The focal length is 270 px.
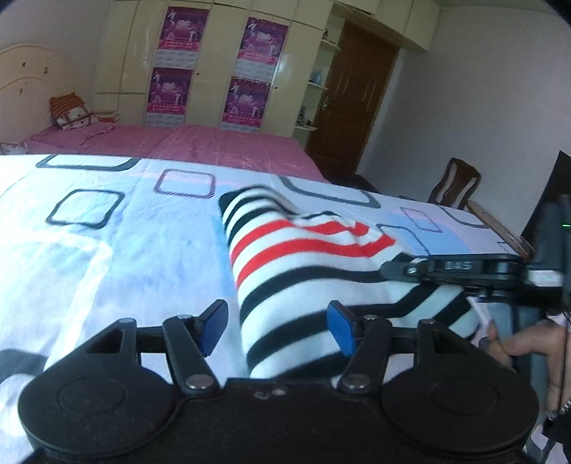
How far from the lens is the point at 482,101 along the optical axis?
1646mm

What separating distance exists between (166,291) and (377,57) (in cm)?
359.5

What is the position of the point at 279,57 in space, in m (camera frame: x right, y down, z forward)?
(-0.006, -1.741, 2.072)

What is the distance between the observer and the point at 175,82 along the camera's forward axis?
1.98 meters

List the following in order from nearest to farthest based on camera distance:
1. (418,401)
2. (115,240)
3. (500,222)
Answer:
(418,401)
(115,240)
(500,222)

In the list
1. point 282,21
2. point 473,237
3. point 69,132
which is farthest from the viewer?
point 282,21

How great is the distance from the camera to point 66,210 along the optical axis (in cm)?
29.4

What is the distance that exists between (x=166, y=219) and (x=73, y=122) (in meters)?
1.75

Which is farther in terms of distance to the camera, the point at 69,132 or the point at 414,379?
the point at 69,132

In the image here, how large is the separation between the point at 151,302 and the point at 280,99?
2.57 m

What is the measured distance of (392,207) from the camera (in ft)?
2.11

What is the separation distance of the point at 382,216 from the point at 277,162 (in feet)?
3.25

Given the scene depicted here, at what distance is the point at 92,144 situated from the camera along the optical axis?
122.6cm

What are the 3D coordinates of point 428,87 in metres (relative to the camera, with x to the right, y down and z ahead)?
(1.669, -1.746, 2.274)

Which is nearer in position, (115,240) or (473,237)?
(115,240)

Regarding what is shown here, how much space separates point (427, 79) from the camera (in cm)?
226.5

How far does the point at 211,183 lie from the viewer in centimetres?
47.5

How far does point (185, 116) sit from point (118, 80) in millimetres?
798

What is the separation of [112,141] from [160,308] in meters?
1.59

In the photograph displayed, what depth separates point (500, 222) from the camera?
158.5cm

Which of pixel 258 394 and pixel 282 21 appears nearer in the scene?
pixel 258 394

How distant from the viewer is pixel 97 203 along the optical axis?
331 millimetres

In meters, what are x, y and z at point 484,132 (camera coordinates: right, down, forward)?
(1.807, -0.972, 1.687)
